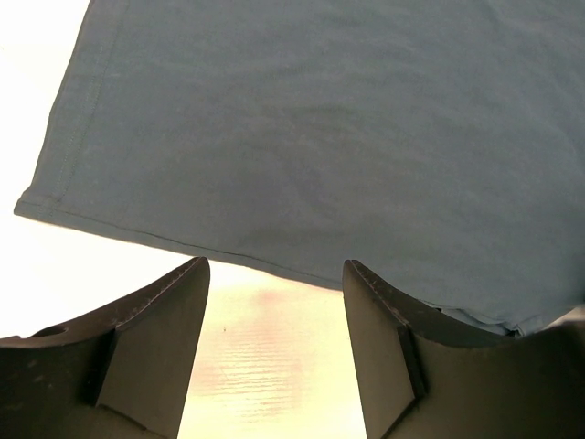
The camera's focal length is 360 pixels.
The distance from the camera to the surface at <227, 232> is 0.260 metres.
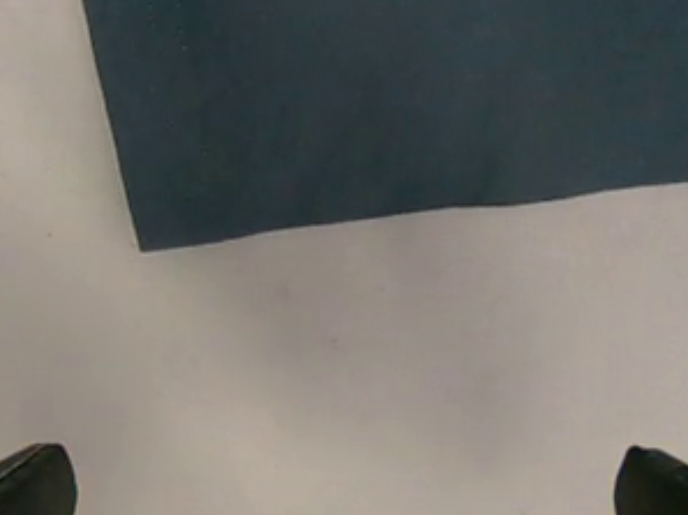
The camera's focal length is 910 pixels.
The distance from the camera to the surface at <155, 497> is 0.283 metres.
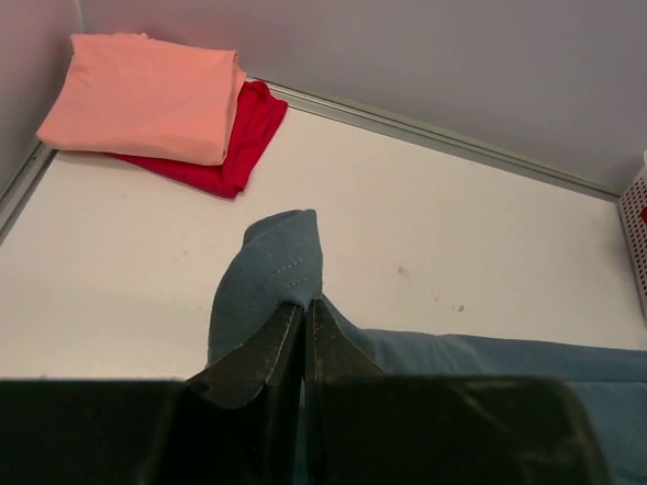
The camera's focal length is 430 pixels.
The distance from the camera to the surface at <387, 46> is 0.650 metres.
